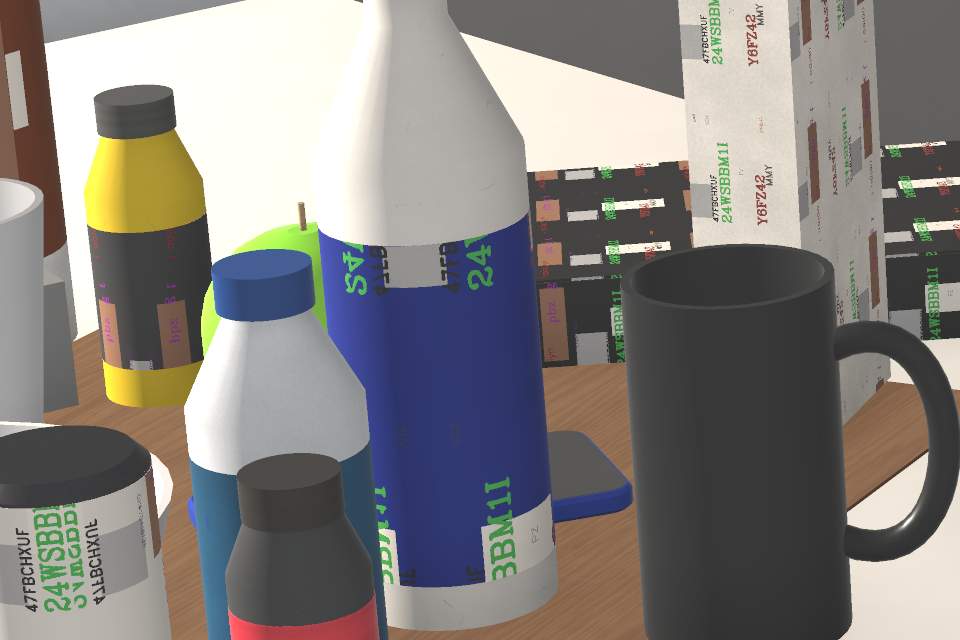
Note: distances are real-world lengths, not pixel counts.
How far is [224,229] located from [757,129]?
421mm

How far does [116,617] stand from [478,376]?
0.748ft

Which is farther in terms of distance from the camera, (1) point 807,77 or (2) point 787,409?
(1) point 807,77

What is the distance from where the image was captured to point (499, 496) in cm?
121.9

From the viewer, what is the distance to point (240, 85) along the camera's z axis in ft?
6.32

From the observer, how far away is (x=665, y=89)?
1907 mm

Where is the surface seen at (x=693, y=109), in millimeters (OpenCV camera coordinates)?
(74, -73, 1327)

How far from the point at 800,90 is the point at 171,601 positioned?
0.28 meters

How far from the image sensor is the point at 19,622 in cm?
100.3

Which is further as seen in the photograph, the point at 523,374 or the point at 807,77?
the point at 807,77

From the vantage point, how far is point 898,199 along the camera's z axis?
4.995 ft

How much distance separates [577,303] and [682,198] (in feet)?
0.35

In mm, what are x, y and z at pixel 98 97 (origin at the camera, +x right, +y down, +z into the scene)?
(-143, -83, 1445)

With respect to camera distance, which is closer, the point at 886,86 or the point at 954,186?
the point at 954,186

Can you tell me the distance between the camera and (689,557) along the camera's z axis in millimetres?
1178

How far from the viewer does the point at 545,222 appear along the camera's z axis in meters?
1.53

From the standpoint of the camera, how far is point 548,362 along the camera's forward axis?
1.47 metres
